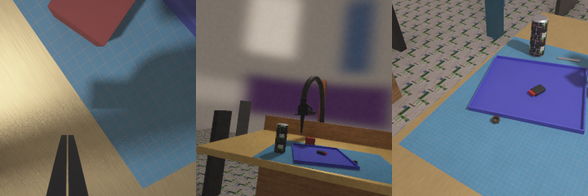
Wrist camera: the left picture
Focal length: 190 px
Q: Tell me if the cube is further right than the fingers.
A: Yes
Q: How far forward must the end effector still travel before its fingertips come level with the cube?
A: About 1.3 centimeters
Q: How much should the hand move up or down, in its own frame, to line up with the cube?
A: Up 8.3 centimeters
